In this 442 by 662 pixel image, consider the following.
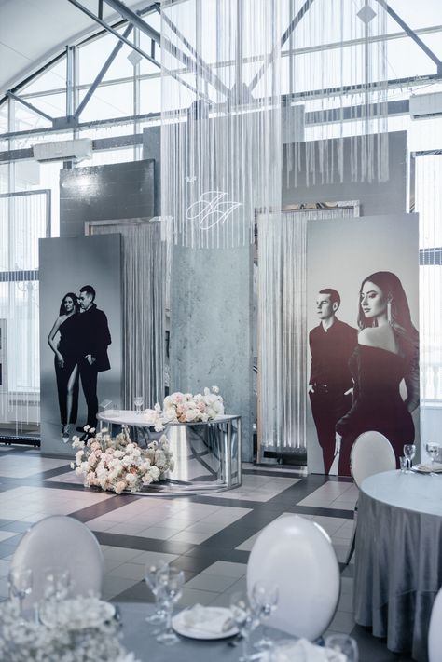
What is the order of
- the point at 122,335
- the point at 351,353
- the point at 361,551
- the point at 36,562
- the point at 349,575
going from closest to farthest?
the point at 36,562
the point at 361,551
the point at 349,575
the point at 351,353
the point at 122,335

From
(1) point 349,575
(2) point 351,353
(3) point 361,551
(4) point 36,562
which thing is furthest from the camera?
(2) point 351,353

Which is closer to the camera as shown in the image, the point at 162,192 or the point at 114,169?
the point at 162,192

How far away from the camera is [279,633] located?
212cm

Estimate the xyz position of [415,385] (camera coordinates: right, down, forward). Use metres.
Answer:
(2.03, 0.56, 7.64)

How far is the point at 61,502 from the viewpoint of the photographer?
6.82m

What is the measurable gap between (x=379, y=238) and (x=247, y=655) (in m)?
6.43

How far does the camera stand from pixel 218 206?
4.80 m

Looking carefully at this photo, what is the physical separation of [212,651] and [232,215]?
2.96 meters

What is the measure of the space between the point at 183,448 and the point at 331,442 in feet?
6.14

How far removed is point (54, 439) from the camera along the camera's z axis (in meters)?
9.54

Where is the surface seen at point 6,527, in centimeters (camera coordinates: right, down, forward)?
(-175, 160, 595)

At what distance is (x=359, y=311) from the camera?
7926 mm

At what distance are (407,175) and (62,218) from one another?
4668mm

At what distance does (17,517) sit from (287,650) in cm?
491

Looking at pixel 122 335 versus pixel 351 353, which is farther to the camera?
pixel 122 335

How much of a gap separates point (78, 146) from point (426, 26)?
4.72 m

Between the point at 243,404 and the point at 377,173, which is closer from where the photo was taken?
the point at 377,173

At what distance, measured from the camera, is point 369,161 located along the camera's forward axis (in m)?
4.02

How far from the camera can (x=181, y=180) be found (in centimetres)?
479

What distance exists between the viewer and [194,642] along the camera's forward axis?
2111 mm

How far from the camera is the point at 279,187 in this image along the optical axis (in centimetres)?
435

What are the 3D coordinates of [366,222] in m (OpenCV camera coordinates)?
(1.57, -1.18, 7.95)
